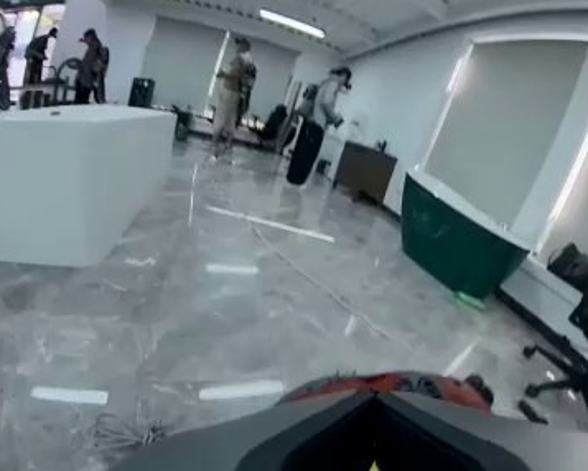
- the point at (491, 134) depth (from camera) (m): 1.9
- camera-to-point at (228, 178) distance (m): 2.8
- point-to-point distance the point at (228, 178)–the point at (511, 259) (m): 2.7
- depth reading for the point at (165, 124) (m): 1.8
- distance camera to the point at (511, 259) (m): 1.2
- sensor-to-point at (422, 254) distance (m): 1.7
- the point at (183, 205) distance to camera (m): 1.8
